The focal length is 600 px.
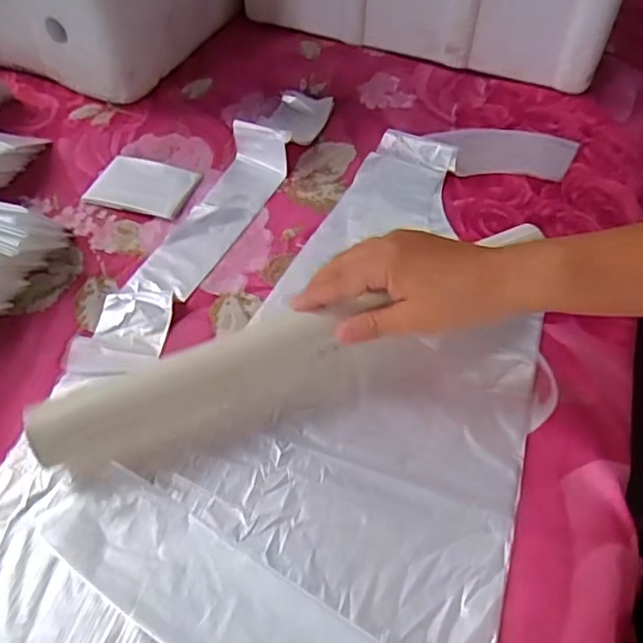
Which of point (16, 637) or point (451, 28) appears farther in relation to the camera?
point (451, 28)

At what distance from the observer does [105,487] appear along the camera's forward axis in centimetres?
36.2

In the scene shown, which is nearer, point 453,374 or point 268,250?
point 453,374

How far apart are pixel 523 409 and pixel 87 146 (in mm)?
441

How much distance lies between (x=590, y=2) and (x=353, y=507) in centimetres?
50.2

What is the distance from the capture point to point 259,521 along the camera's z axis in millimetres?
354

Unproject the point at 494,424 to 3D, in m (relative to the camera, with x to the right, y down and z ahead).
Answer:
(0.113, 0.067, 0.395)

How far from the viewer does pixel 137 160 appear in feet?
1.770

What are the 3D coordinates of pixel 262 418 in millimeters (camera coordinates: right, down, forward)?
(-38, 62, 386)

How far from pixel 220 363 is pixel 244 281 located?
0.338 feet

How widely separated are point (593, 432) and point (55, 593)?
13.17 inches

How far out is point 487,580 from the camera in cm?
33.3

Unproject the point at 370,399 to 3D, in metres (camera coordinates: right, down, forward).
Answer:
(0.033, 0.053, 0.409)

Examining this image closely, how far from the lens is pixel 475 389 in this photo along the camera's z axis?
0.412m

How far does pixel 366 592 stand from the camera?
1.087ft

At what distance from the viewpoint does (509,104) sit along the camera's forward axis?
1.994 ft

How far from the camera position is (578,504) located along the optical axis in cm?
36.1

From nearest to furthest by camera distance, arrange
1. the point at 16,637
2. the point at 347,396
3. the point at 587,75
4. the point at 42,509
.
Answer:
the point at 16,637 → the point at 42,509 → the point at 347,396 → the point at 587,75

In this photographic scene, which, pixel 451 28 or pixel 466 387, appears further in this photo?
pixel 451 28

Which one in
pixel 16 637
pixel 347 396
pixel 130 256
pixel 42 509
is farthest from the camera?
pixel 130 256

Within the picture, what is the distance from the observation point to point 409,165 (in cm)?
54.1

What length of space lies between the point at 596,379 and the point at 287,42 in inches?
19.02

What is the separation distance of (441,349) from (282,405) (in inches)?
4.85
